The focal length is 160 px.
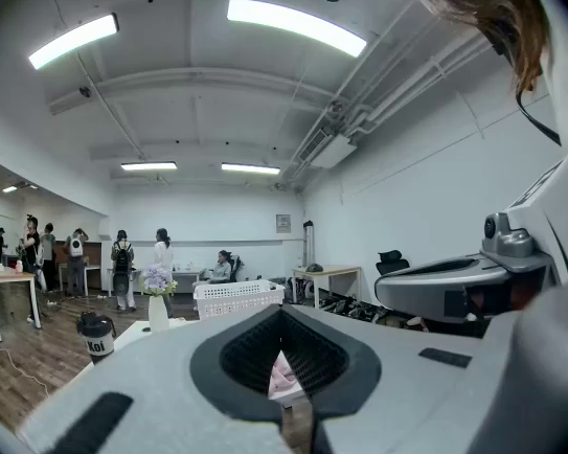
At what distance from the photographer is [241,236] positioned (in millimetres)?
4318

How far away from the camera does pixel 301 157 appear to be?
3086mm

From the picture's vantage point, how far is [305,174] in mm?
4371

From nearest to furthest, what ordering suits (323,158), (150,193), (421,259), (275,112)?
(421,259) → (275,112) → (323,158) → (150,193)

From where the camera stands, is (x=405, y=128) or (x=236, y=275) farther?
(x=236, y=275)

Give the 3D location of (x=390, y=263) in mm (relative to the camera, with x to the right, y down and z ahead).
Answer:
(1441, 483, 1884)

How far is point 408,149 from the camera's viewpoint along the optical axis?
1.843 m

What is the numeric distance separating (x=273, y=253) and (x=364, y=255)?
2.605 metres

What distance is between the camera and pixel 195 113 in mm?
2189

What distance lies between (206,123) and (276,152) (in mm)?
1699

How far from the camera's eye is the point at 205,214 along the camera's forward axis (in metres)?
4.055

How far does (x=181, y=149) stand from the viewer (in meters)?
2.900

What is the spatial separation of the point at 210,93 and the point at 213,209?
2937 millimetres

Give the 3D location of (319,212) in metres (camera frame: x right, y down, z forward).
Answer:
(0.947, -0.376, 4.138)

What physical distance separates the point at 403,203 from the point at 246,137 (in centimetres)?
314.5

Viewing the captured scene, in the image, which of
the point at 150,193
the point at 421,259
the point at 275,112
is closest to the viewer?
the point at 421,259

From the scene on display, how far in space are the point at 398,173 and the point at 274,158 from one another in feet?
8.715

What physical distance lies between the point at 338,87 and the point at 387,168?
1.509m

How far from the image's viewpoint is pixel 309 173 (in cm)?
432.0

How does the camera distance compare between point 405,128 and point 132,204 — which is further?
point 132,204

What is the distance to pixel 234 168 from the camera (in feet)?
10.024

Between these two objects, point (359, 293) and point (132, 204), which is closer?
point (359, 293)

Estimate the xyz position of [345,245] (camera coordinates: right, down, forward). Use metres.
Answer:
(1.303, 0.385, 3.206)
